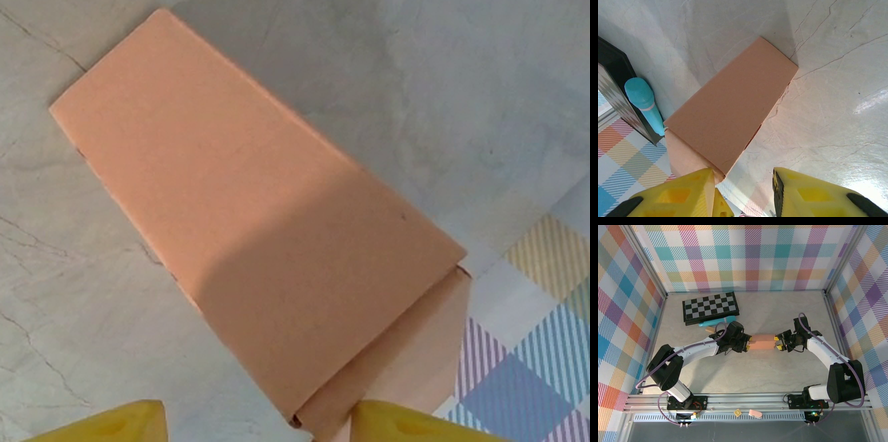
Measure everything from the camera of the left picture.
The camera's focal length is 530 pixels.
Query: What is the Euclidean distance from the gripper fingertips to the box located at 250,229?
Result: Roughly 3.6 cm.
